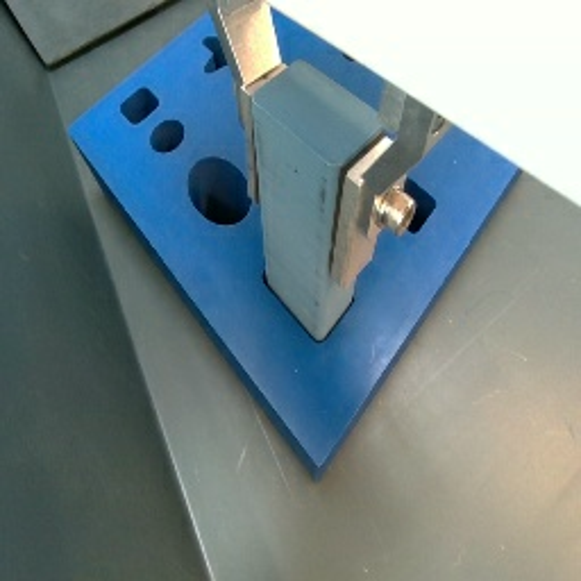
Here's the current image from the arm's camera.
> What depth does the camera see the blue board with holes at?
0.243 metres
